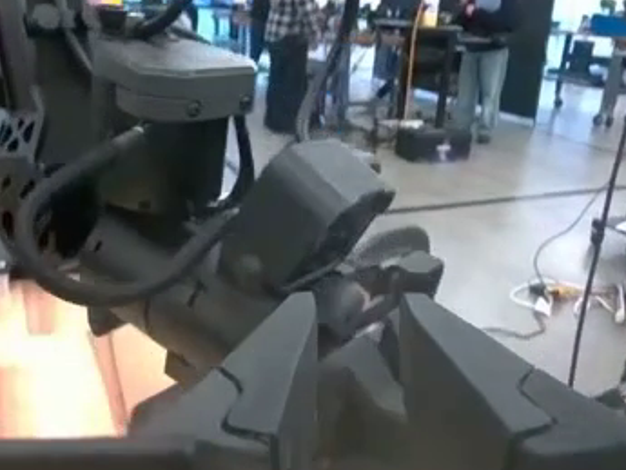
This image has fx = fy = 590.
In this picture, how far from the camera is pixel 387,276, in millimeters? Just the number. Answer: 271
From pixel 387,276, how far is pixel 24,62, in millimeters? Just the number. Answer: 193
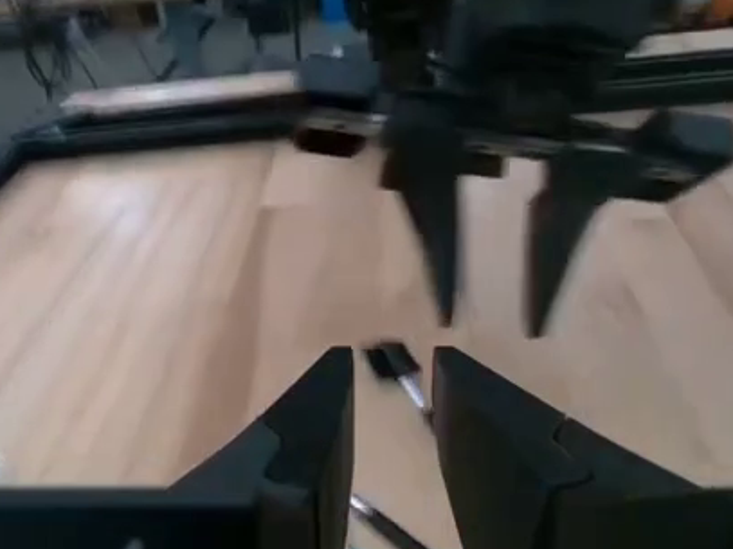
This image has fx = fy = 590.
In this picture, how far from the camera is pixel 146,45, in millimeters? Just the number. Answer: 2332
From pixel 604,107, how far is pixel 524,405, in millimeters? Just the number. Answer: 485
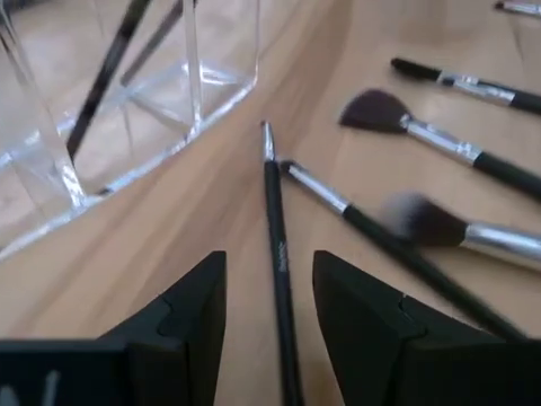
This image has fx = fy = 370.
In this picture, how far from the camera is pixel 49,221, in millimeters? Just the number. Answer: 137
From pixel 311,228, how far is pixel 49,221, in millimeters? Just the number. Answer: 103
